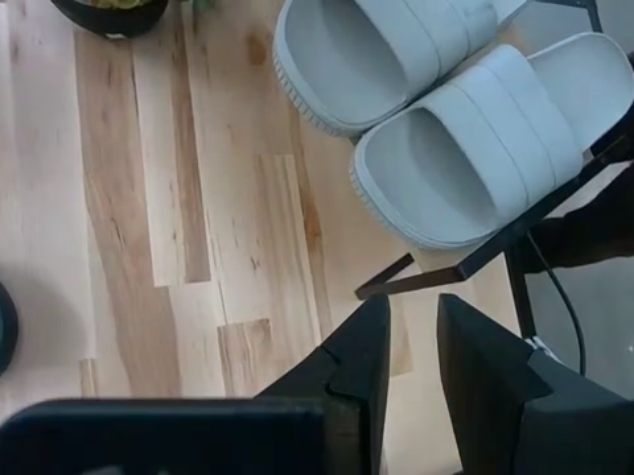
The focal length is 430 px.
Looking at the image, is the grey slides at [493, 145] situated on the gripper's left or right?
right
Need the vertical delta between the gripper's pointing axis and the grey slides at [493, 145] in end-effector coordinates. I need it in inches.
up 0.9 in
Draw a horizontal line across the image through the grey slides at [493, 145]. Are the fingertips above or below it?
below
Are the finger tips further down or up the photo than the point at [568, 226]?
down
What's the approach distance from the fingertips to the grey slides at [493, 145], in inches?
about 6.3 in
